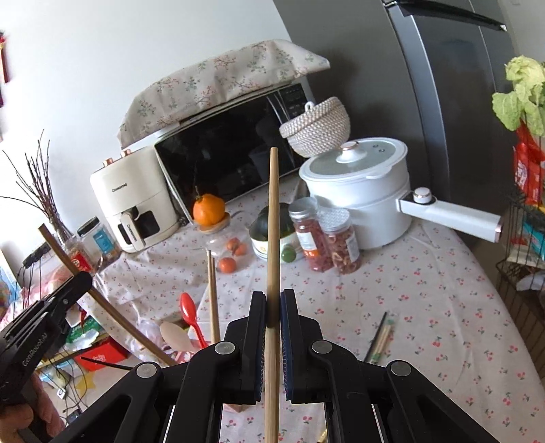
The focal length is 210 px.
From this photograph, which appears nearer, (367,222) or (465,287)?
(465,287)

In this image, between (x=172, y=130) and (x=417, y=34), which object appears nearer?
(x=417, y=34)

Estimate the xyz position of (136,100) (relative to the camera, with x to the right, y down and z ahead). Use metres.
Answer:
(-0.348, -0.327, 0.510)

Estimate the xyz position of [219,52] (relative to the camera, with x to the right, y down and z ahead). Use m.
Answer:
(-0.216, -0.708, 0.813)

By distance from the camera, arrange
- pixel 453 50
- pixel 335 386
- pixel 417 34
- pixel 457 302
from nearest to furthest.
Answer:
pixel 335 386 → pixel 457 302 → pixel 417 34 → pixel 453 50

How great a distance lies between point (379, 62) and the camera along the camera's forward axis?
54.0 cm

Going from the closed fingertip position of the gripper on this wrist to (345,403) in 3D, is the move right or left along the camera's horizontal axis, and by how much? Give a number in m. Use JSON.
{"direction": "right", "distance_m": 0.018}

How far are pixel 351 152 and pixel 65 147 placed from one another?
104.8 centimetres

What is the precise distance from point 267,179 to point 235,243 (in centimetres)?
21.3

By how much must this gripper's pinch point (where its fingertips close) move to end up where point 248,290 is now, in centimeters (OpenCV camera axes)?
(-5.9, 10.0, 42.4)

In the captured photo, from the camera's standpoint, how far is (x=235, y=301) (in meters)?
0.533

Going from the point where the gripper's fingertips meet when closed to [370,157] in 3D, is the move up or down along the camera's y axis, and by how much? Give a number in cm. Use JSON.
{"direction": "up", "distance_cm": 17.9}

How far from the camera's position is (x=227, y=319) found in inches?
19.41

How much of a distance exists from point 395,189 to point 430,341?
0.279 m

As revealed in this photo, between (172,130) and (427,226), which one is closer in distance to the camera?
(427,226)

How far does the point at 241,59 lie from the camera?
0.558 m

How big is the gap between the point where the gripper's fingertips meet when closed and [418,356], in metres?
0.293

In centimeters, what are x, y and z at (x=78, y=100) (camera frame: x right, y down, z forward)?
(-78.3, -51.4, 68.1)

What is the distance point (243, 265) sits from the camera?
0.637 metres

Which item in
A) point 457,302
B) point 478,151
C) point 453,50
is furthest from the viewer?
point 478,151

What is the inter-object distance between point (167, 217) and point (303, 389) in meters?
0.771

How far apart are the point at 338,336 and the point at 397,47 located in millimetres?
665

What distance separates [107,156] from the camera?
0.810 m

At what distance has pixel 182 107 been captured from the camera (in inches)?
21.79

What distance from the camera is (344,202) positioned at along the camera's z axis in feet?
1.497

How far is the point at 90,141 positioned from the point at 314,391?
3.578 ft

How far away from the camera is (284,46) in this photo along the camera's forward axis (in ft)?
1.867
